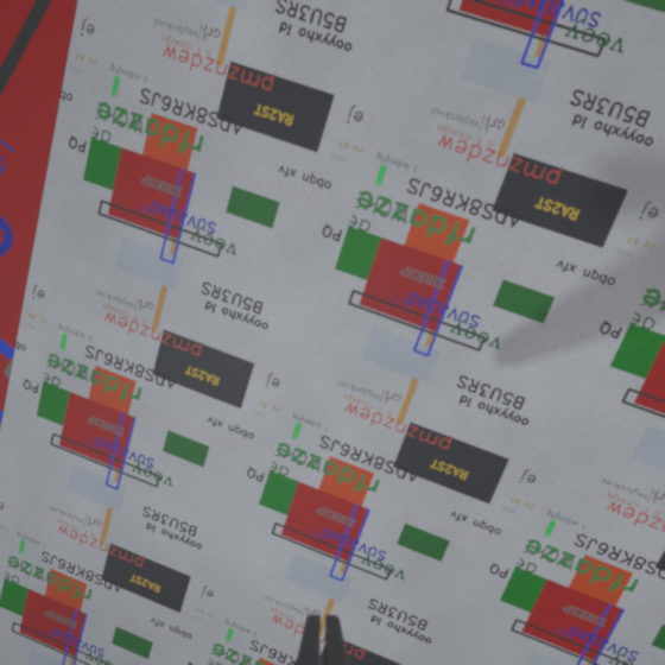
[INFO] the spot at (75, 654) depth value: 8.6 inches
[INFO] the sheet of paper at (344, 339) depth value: 6.9 inches
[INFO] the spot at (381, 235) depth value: 6.5 inches
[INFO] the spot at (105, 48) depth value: 6.6 inches
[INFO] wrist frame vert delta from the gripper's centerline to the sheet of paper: up by 1.1 inches
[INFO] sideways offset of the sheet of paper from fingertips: right by 0.2 inches
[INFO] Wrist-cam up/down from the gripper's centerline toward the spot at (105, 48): up
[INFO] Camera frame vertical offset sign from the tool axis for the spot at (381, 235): up
